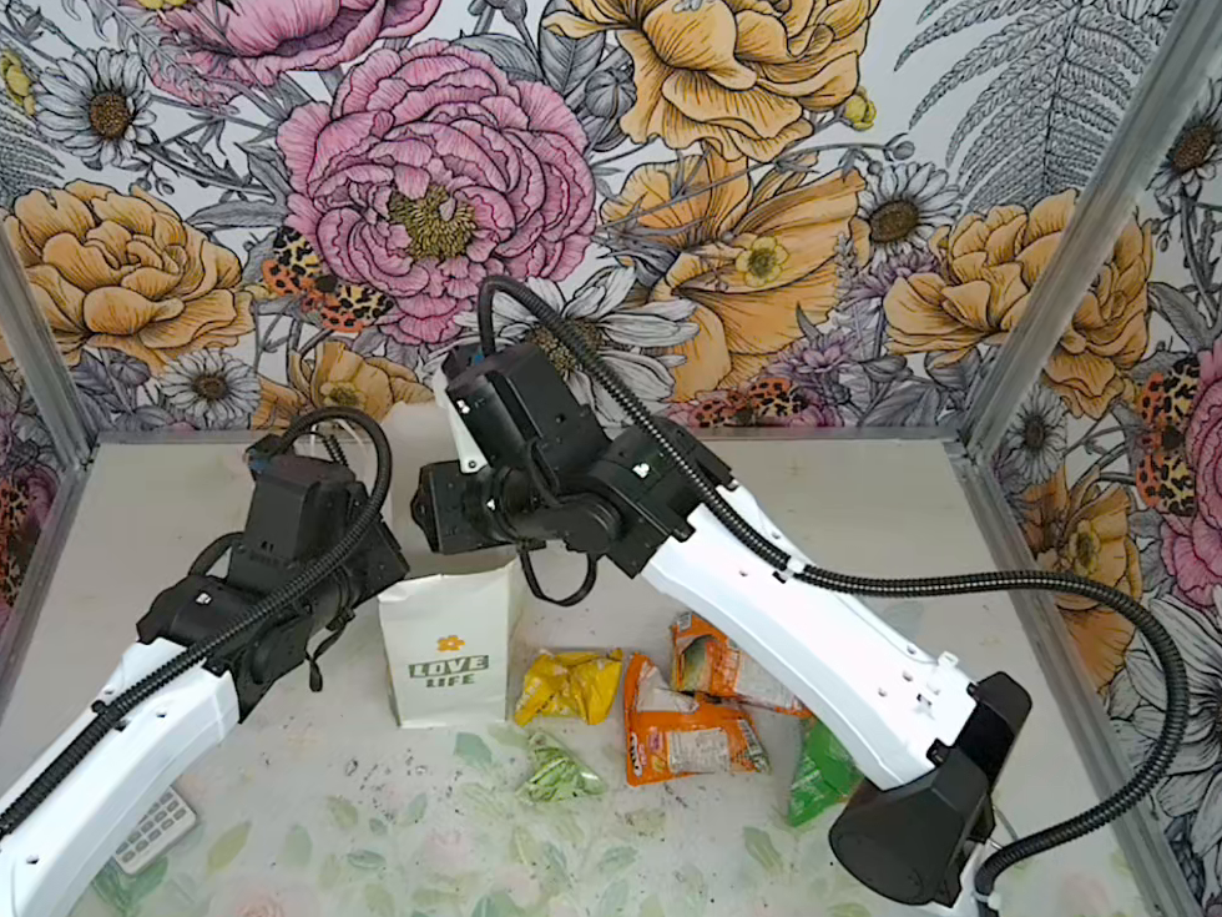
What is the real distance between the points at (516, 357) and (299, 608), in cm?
20.9
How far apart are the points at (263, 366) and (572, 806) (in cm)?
65.8
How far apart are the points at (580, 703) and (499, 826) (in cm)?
14.2
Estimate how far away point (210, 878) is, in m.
0.876
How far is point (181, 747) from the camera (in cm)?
52.1
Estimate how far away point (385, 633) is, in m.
0.822
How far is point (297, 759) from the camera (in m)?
0.950
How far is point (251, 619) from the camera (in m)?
0.535
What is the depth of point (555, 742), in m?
0.946
